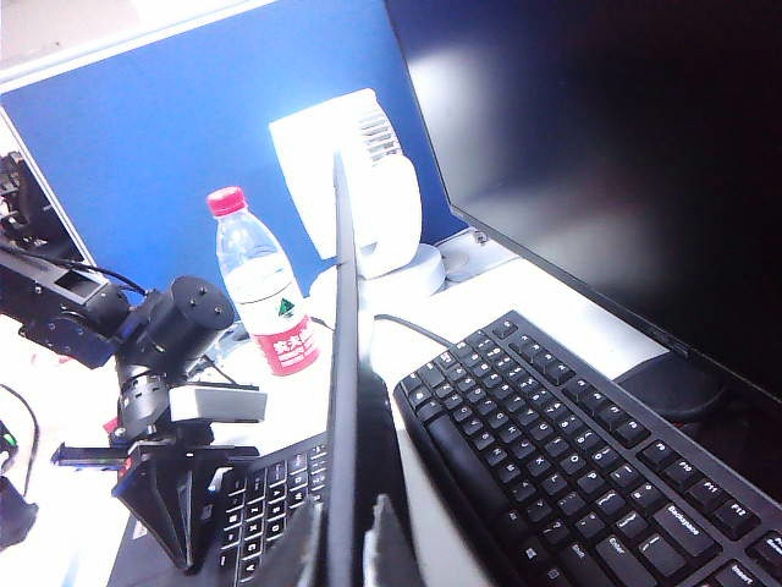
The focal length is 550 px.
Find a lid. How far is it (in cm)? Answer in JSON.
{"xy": [226, 201], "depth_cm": 48.1}
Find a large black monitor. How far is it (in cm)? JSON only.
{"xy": [606, 133], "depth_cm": 23.8}
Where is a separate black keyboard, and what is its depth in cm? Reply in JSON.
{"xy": [571, 486], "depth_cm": 34.4}
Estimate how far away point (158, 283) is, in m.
0.83
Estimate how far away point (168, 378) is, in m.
0.47
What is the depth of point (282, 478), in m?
0.46
